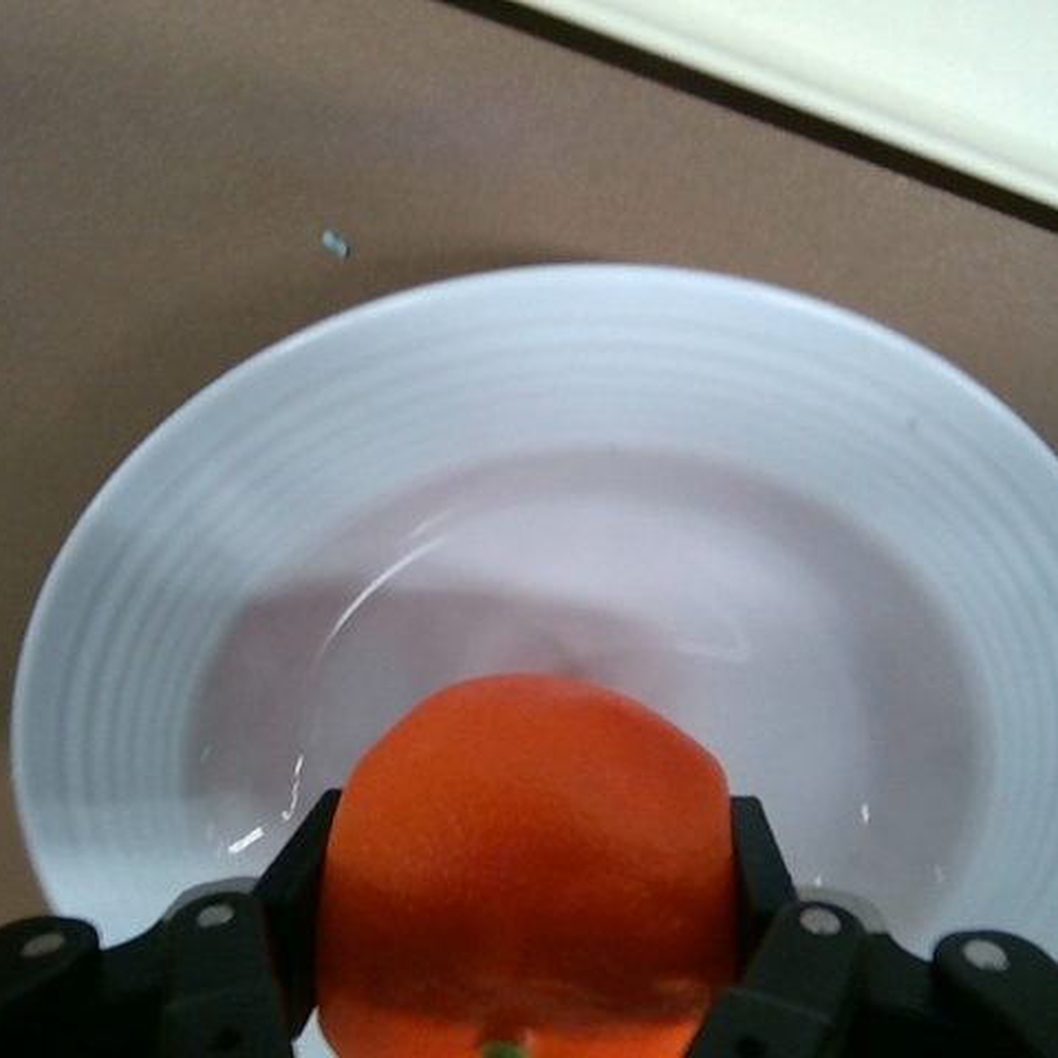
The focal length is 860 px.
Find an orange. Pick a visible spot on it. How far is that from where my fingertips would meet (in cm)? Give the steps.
Where the fingertips would meet: pixel (541, 861), depth: about 16.4 cm
Orange: pixel (527, 898), depth: about 11.7 cm
Ahead = object depth - fingertip depth = 11.7 - 16.4 = -4.7 cm
Right of the fingertips: about 0.1 cm
Down from the fingertips: about -1.3 cm
Straight-line distance = sqrt(ahead^2 + right^2 + down^2) = sqrt((-4.7)^2 + 0.1^2 + (-1.3)^2) = 4.9 cm
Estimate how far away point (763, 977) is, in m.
0.100
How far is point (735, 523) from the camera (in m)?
0.161
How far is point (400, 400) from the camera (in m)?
0.137
